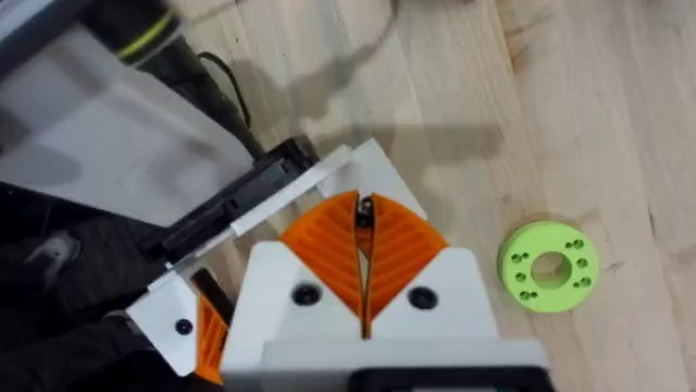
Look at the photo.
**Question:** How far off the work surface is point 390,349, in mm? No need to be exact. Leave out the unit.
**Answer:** 311

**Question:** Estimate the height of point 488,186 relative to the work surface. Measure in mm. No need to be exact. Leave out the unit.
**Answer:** 0

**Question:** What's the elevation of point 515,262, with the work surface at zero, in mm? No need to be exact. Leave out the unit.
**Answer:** 15

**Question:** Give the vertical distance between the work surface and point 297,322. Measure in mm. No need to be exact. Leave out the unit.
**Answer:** 297

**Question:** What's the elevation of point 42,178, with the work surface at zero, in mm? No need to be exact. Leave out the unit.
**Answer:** 264

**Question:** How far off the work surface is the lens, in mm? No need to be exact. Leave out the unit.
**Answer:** 386

